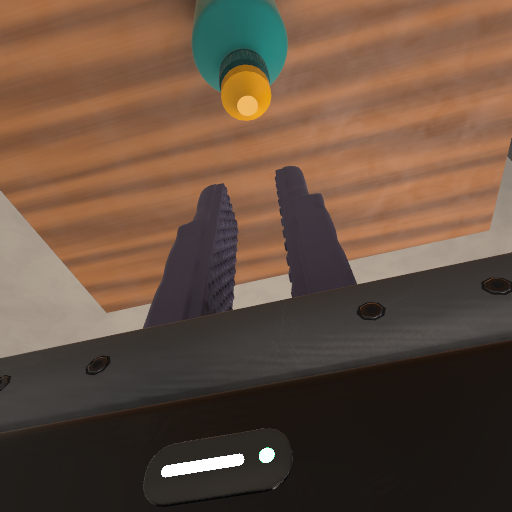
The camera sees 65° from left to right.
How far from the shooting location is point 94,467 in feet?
0.18

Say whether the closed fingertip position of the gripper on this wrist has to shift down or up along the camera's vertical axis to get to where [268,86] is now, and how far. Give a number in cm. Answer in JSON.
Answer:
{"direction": "up", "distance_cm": 7.4}

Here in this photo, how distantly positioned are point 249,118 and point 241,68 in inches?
1.11

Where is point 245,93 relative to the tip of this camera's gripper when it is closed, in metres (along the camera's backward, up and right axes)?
(-0.043, 0.066, -0.006)

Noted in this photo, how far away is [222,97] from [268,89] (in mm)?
28

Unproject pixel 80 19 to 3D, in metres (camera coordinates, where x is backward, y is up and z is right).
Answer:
(-0.367, 0.217, -0.161)

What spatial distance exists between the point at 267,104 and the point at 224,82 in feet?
0.09

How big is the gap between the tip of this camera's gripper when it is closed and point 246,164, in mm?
316

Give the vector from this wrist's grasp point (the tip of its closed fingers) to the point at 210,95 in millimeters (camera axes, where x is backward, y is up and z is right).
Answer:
(-241, 145, -48)

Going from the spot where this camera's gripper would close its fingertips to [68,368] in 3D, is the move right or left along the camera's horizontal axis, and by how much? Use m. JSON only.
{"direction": "left", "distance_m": 0.035}

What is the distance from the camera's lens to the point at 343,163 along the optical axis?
1.632 feet

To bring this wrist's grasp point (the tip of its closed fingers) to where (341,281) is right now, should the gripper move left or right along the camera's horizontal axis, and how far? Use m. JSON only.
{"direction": "right", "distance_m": 0.020}

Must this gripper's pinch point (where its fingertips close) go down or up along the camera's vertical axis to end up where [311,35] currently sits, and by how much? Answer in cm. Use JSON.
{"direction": "up", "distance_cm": 18.9}

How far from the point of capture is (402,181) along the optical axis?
1.717 ft

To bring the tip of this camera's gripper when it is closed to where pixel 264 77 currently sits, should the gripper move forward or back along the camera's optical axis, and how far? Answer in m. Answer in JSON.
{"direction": "forward", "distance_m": 0.051}

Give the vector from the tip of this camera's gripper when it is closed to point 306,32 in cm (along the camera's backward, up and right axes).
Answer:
(-20.5, 19.1, 4.9)

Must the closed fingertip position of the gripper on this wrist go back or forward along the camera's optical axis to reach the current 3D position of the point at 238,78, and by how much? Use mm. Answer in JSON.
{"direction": "forward", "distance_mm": 45}

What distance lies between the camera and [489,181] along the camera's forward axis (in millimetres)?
534

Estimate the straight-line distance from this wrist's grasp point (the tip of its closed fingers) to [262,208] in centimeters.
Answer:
35.6

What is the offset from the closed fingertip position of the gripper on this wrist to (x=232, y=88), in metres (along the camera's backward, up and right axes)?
(-0.047, 0.071, -0.013)
